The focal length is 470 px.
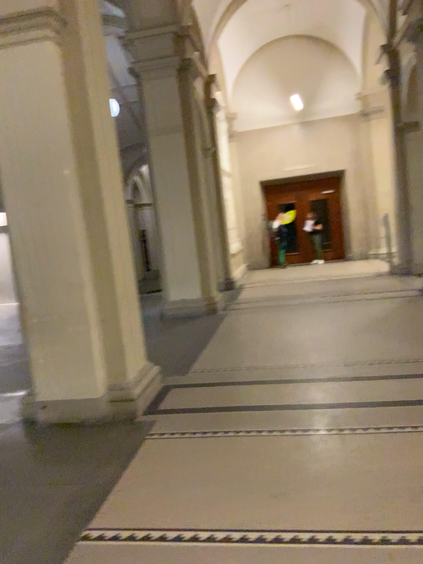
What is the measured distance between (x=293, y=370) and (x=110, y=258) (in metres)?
2.04

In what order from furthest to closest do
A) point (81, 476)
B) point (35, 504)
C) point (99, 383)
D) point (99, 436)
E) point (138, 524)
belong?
point (99, 383)
point (99, 436)
point (81, 476)
point (35, 504)
point (138, 524)

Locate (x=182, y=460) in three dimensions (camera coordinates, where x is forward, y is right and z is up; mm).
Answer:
(3057, -191, -1167)

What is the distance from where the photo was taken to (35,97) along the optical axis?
3621mm

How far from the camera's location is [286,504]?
2.46 meters

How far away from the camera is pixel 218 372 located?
4.73 meters

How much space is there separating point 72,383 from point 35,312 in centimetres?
66

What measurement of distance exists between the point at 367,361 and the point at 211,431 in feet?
6.29

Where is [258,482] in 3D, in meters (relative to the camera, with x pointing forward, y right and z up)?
(2.70, 0.26, -1.16)

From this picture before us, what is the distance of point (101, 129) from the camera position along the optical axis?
12.7 feet

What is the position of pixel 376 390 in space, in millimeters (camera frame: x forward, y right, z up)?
(3891, 1356, -904)

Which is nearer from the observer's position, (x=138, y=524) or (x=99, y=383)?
(x=138, y=524)

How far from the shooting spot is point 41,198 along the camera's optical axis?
3711 millimetres

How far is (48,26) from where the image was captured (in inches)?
139

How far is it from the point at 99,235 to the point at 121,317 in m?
0.74

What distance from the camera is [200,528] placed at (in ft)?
7.70

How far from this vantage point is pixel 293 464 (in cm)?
286

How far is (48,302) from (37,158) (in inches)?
44.5

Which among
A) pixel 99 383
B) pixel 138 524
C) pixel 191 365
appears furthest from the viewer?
pixel 191 365

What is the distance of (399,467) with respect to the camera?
271cm

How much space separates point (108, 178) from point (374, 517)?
312 cm

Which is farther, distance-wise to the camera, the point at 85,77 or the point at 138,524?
the point at 85,77
